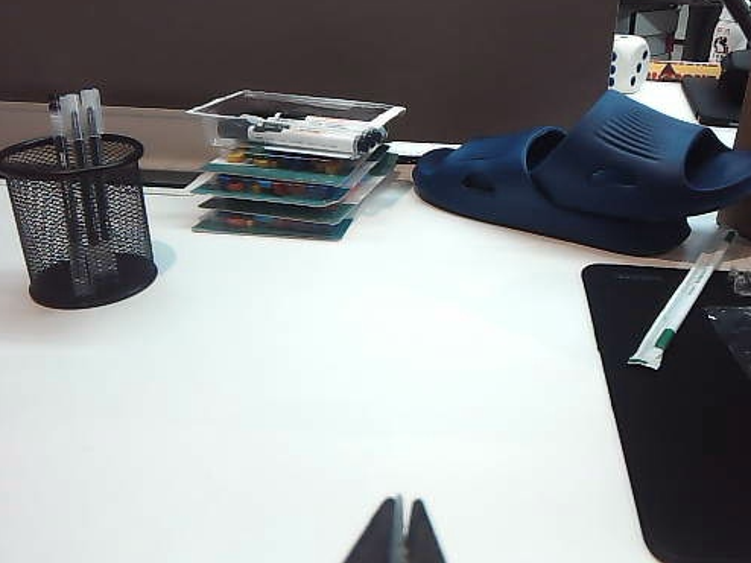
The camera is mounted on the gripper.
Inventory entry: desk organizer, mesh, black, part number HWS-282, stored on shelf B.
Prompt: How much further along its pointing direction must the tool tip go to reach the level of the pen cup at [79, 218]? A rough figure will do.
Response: 333 millimetres

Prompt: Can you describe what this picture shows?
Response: A gripper's tips point over a white table that holds a black mesh holder with pens, a stack of clear trays with markers on top, blue slippers, and a black mat with a wrapped straw-like item on it.

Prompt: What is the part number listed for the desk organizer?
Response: The part number listed is HWS-282.

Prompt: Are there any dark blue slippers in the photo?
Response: Yes, there are dark blue slippers toward the right side of the table.

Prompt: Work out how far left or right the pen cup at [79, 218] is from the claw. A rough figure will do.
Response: 254 millimetres to the left

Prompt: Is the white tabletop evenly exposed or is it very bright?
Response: The tabletop is very bright and looks washed out in places.

